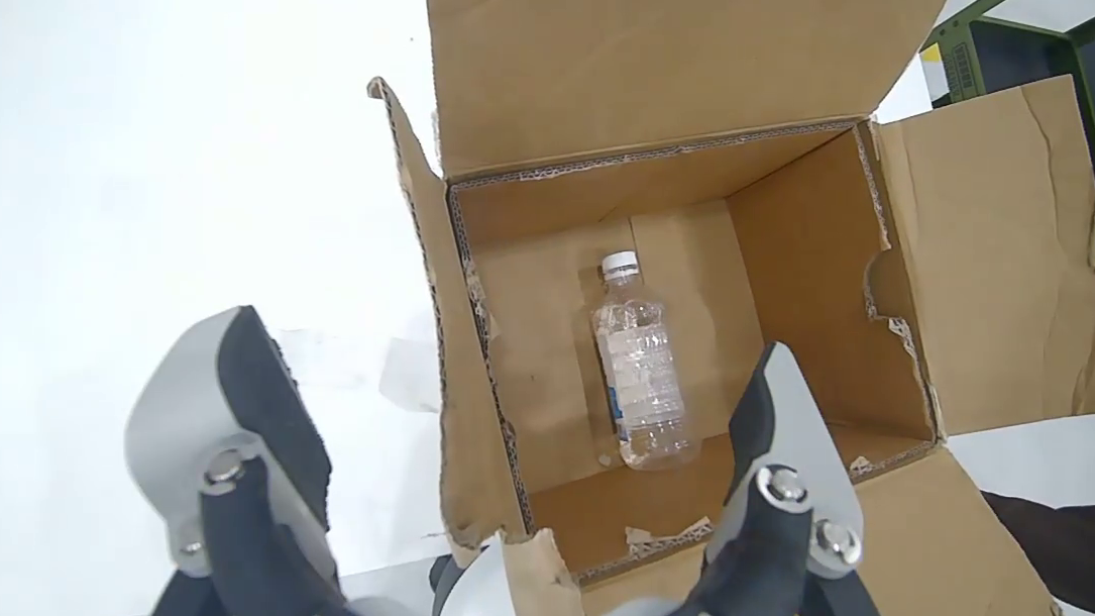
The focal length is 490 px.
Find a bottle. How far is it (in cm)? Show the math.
Pixel: (641, 382)
Edge pixels: (609, 254), (663, 466)
Size in pixels = √((663 − 609)² + (466 − 254)²) = 219 px
Actual size ≈ 18.2 cm
Distance from the camera = focal length × actual size / size in pixels = 490 × 18.2 / 219 = 40.7 cm
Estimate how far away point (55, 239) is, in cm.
36.1
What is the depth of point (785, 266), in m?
0.430
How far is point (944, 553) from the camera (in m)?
0.275
